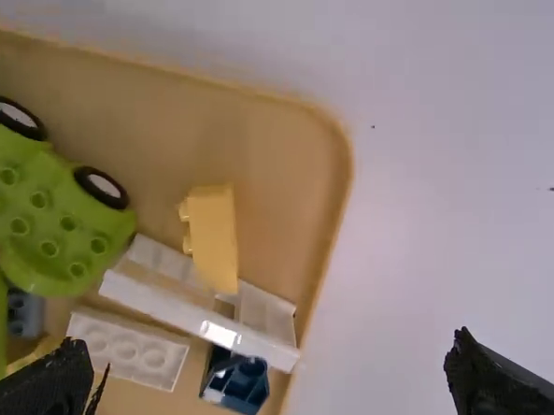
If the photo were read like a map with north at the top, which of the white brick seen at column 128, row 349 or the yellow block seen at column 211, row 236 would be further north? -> the yellow block
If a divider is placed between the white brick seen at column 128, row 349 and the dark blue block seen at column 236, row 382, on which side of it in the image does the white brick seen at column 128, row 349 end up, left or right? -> left
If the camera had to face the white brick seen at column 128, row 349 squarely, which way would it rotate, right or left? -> left
